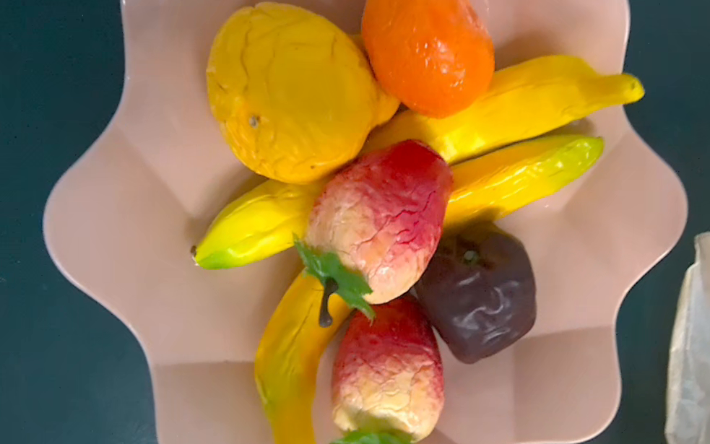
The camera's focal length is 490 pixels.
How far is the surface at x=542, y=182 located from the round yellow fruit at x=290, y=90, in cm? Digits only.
11.4

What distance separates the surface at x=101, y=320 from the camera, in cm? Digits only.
25.1

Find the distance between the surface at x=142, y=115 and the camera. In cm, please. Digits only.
20.4

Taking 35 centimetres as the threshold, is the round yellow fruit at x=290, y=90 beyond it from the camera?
no

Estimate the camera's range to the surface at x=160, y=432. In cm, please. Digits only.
19.2

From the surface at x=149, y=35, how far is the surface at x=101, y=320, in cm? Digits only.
12.9

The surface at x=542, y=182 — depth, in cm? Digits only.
21.2

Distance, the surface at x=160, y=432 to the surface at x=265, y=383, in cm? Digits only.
4.1

